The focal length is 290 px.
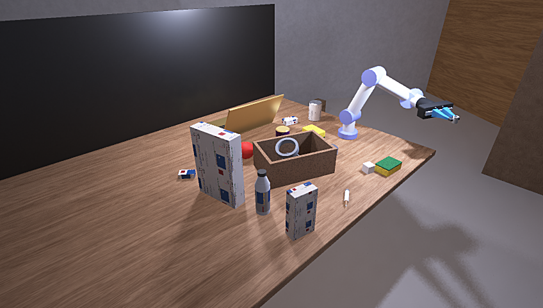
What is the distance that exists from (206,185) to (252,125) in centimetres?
58.5

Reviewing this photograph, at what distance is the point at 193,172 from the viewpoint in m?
1.226

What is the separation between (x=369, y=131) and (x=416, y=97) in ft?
1.087

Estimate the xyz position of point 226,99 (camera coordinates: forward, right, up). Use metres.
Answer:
(1.876, -0.292, 0.354)

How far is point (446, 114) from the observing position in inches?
47.54

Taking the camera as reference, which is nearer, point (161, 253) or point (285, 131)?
point (161, 253)

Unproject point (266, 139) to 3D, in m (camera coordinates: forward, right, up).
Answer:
(1.272, -0.021, 0.063)

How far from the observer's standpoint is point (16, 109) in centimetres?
117.9

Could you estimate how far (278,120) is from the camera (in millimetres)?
1748

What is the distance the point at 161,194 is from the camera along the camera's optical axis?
3.727 feet

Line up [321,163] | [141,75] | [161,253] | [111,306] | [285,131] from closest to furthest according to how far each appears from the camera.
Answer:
1. [111,306]
2. [161,253]
3. [321,163]
4. [285,131]
5. [141,75]

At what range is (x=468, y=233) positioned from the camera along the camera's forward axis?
2.022 meters

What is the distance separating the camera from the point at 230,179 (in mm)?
1001

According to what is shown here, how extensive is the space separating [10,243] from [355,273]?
5.350 ft

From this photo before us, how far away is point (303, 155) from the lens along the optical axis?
1151mm

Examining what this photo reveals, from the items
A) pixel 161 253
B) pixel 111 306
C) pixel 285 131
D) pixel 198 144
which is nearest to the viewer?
pixel 111 306

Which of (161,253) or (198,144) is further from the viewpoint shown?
(198,144)

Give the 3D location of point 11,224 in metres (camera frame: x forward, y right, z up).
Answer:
(0.998, -0.892, -0.243)

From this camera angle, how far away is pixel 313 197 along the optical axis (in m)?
0.884

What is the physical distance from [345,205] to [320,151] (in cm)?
23.7

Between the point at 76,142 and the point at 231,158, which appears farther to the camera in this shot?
the point at 76,142

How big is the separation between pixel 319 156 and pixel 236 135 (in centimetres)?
39.3

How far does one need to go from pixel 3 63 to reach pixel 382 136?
1693 mm
